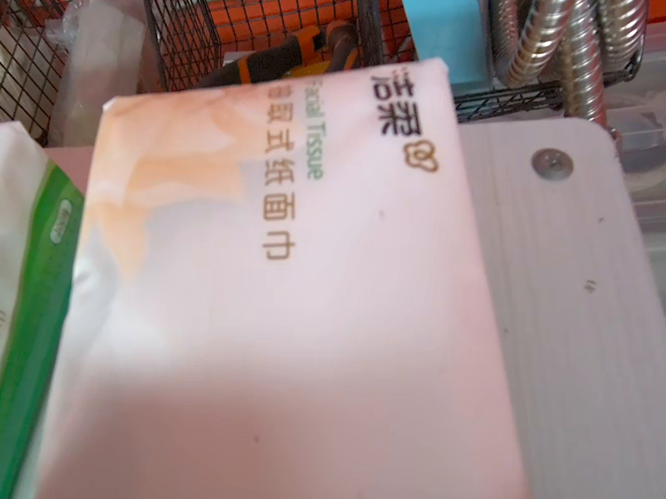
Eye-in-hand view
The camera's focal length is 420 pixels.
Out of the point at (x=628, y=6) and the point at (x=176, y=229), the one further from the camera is the point at (x=628, y=6).
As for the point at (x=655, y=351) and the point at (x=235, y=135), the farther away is the point at (x=655, y=351).
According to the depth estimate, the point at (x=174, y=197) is 84mm from the camera.
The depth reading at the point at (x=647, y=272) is 132mm.
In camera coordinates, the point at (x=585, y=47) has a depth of 173mm.
